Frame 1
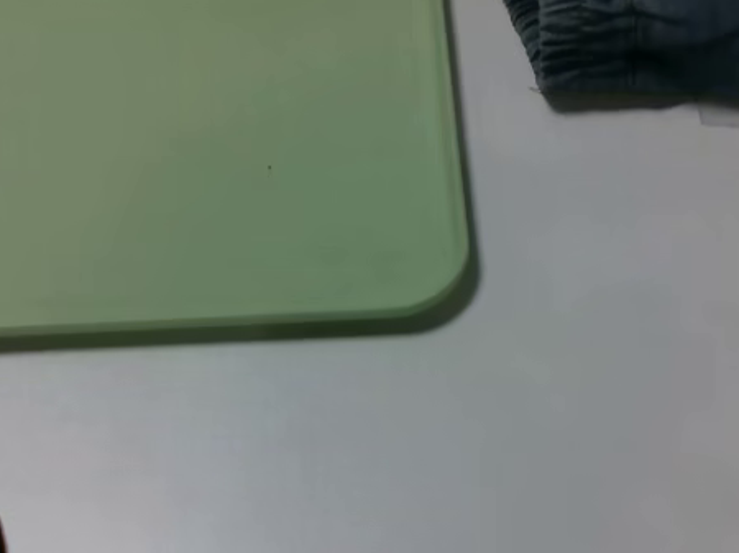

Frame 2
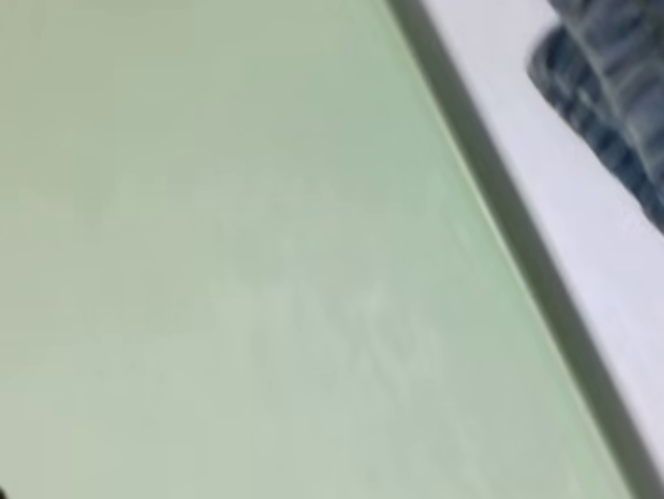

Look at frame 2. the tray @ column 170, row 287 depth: 36cm
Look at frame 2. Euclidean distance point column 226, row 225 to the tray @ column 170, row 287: 3cm
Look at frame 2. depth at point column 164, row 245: 36cm
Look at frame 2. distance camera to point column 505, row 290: 31cm
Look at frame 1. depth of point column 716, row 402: 39cm
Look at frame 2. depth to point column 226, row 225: 35cm
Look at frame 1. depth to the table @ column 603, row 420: 39cm
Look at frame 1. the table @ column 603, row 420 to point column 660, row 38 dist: 18cm
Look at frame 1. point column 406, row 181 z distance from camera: 46cm
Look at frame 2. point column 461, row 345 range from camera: 31cm
